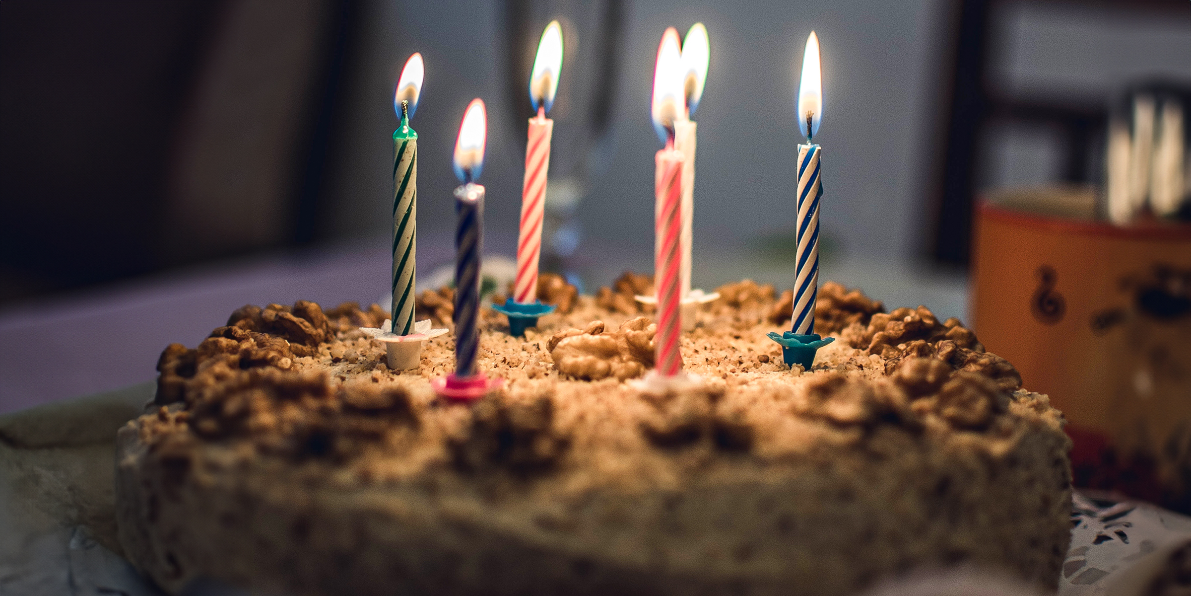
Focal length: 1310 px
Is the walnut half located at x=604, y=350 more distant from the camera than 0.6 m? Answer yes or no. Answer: No
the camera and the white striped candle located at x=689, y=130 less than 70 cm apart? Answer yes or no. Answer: Yes
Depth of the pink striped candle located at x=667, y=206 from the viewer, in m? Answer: Depth: 0.331 m.
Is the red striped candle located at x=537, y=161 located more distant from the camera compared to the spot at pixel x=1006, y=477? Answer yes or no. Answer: Yes
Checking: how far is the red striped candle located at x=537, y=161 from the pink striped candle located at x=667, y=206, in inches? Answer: approx 2.7 in
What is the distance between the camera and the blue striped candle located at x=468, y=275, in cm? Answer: Close to 32.8 cm.
